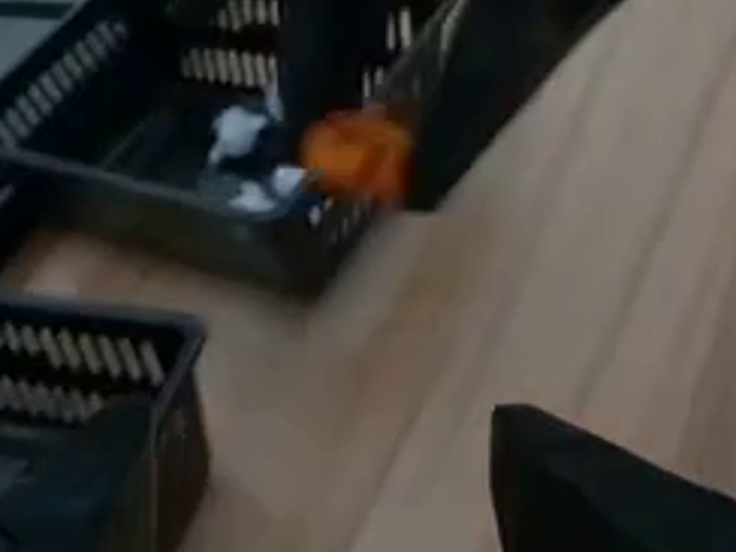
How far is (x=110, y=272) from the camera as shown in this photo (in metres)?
0.344

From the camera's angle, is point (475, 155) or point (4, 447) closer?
point (475, 155)

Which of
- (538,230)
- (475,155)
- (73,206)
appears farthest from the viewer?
(73,206)

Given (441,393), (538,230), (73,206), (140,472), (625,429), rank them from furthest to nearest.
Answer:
(73,206) → (538,230) → (441,393) → (625,429) → (140,472)

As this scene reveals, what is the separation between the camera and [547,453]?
94 mm

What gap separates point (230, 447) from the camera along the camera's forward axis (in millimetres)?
281

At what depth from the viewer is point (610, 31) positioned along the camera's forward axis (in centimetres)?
36.7

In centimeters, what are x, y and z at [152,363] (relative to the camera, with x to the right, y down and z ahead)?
(-5.7, 2.3, 25.5)

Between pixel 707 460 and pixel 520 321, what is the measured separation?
66 millimetres

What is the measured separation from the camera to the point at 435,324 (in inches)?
11.56

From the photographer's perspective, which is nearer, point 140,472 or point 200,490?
point 140,472

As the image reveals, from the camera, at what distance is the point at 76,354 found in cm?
26.7

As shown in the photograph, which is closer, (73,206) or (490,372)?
(490,372)

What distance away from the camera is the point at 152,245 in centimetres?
33.7

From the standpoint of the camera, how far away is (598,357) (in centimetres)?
27.2

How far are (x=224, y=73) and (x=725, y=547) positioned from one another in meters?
0.344

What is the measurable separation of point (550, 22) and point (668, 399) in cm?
12.8

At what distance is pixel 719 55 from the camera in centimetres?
34.5

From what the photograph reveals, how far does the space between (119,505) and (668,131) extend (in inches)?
11.08

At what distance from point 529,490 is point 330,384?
0.194 m

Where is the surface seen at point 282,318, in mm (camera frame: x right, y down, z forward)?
(-28, 13, 310)

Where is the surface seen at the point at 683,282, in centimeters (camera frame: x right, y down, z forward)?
(8.8, 0.2, 28.3)

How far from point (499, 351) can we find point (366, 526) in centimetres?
6.4
